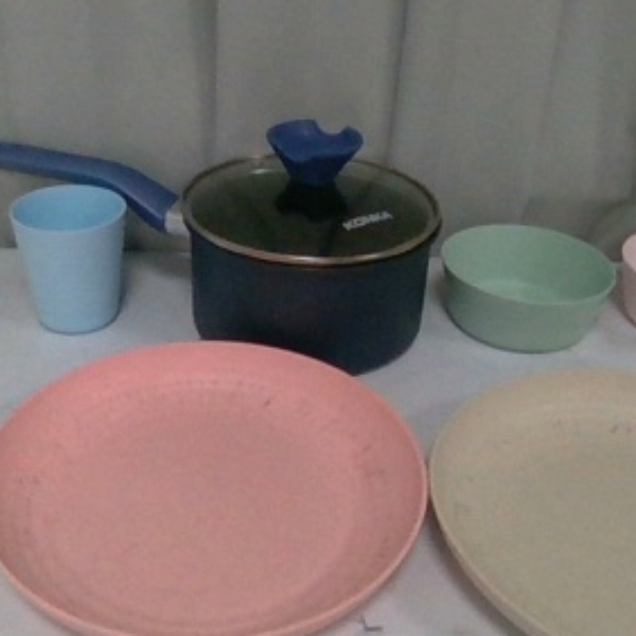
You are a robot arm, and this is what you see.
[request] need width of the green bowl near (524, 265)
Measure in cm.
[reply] 11.2 centimeters
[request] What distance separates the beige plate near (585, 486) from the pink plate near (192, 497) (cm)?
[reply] 21.1 centimeters
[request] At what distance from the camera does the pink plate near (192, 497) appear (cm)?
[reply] 47.5 centimeters
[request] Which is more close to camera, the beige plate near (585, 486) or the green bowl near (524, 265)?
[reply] The beige plate
